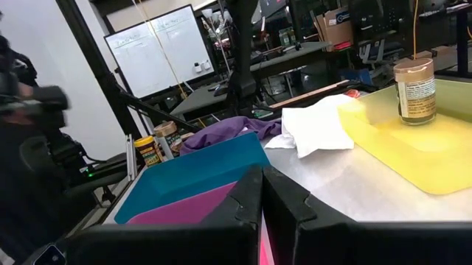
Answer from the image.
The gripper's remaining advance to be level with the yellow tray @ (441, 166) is 15.1 cm.
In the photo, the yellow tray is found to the right of the gripper.
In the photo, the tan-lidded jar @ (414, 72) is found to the right of the gripper.
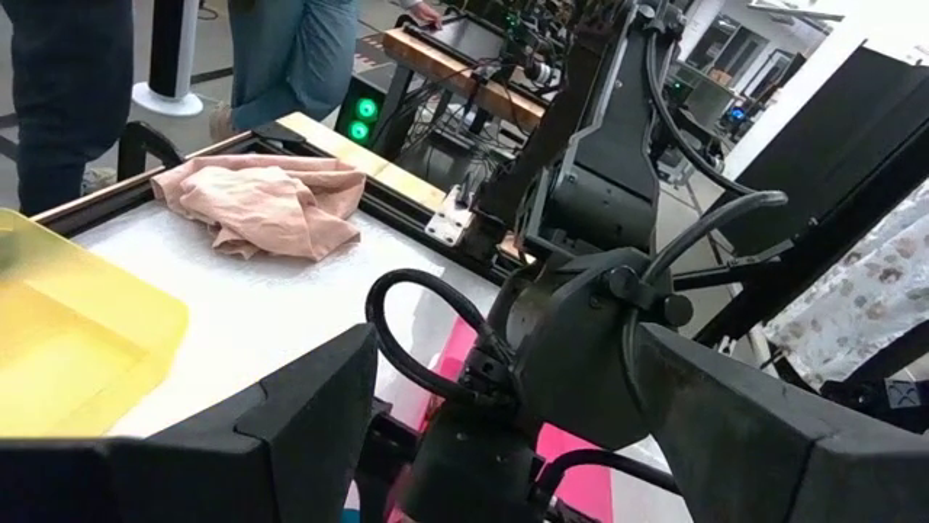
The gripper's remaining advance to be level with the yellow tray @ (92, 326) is 26.0 cm.
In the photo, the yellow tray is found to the left of the gripper.
